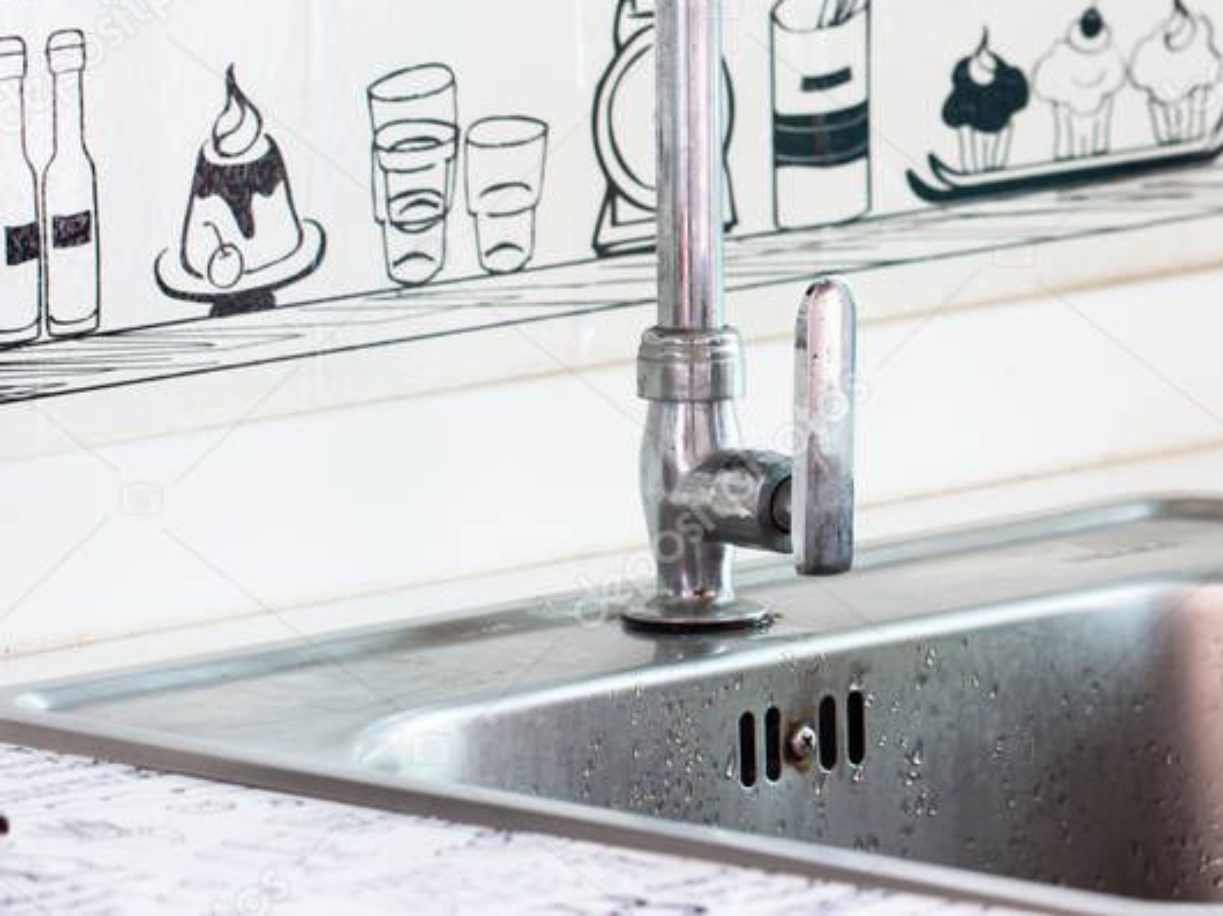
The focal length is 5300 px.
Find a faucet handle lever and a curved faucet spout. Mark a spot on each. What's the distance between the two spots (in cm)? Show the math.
Faucet handle lever: at (824, 428), depth ~ 135.4 cm
Curved faucet spout: at (693, 49), depth ~ 140.1 cm
Gap across the image ~ 10.5 cm
Depth gap = 140.1 - 135.4 = 4.7 cm
Total distance = sqrt(gap across the image**2 + depth gap**2) = sqrt(10.5**2 + 4.7**2) = 11.5 cm
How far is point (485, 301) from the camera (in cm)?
150.3
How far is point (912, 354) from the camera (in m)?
1.593
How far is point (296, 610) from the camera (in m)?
1.441
